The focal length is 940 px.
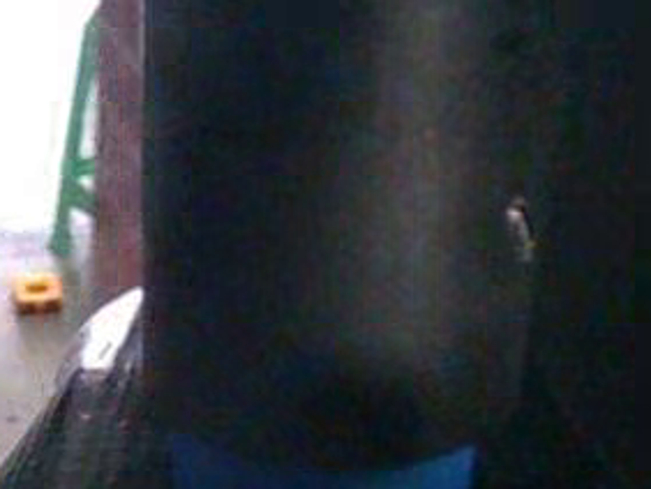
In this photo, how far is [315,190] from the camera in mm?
56

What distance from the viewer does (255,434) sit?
60mm

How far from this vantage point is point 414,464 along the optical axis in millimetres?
60

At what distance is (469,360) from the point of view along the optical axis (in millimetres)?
60

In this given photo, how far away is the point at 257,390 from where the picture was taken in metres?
0.059

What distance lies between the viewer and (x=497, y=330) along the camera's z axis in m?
0.062
